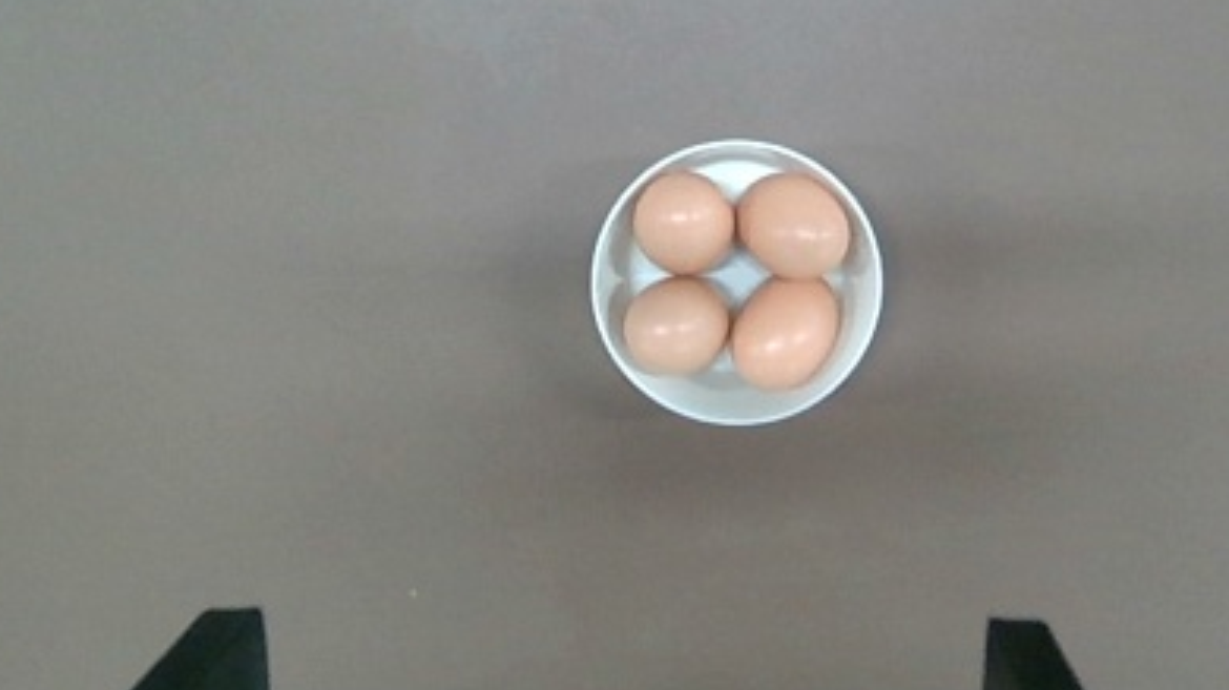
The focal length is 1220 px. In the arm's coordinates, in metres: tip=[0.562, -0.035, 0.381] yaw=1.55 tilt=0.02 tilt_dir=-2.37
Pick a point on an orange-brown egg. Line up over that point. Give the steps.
Orange-brown egg: at (679, 322)
Where the gripper would land: (693, 260)
Offset right in the image ≈ -0.006 m
Offset up in the image ≈ -0.026 m
Image right, in the arm's axes = (cos(yaw), sin(yaw)) = (cos(1.55), sin(1.55)) = (0.021, 1.000)
Image up, in the arm's axes = (-sin(yaw), cos(yaw)) = (-1.000, 0.021)
Move = offset right × image right + offset up × image up = -0.006 × (0.021, 1.000) + (-0.026) × (-1.000, 0.021) = (0.026, -0.007) m
Target = tip + move = (0.562, -0.035) + (0.026, -0.007) = (0.588, -0.042) m
Distance to move = √(0.026² + (-0.007)²) = 0.027 m
Lined up already (within 0.02 m)? 0.027 ≥ 0.02, so no
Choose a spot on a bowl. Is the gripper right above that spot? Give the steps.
Bowl: at (713, 398)
Where the gripper would land: (693, 260)
Offset right in the image ≈ 0.007 m
Offset up in the image ≈ -0.061 m
Image right, in the arm's axes = (cos(yaw), sin(yaw)) = (cos(1.55), sin(1.55)) = (0.021, 1.000)
Image up, in the arm's axes = (-sin(yaw), cos(yaw)) = (-1.000, 0.021)
Move = offset right × image right + offset up × image up = 0.007 × (0.021, 1.000) + (-0.061) × (-1.000, 0.021) = (0.061, 0.006) m
Target = tip + move = (0.562, -0.035) + (0.061, 0.006) = (0.623, -0.029) m
Distance to move = √(0.061² + 0.006²) = 0.061 m
Lined up (within 0.02 m)? 0.061 ≥ 0.02, so no
